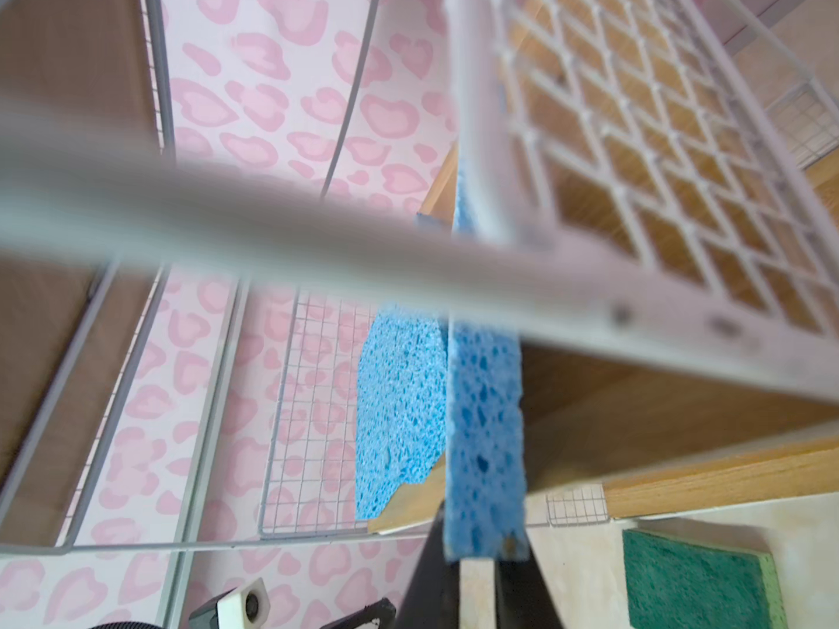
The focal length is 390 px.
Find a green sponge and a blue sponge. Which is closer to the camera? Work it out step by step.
Green sponge: at (702, 593), depth: about 29.1 cm
Blue sponge: at (484, 495), depth: about 7.2 cm
Comparison: 7.2 < 29.1
Closer to the camera: blue sponge
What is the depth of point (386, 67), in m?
0.43
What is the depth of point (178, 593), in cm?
57.4
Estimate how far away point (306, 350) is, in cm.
76.8
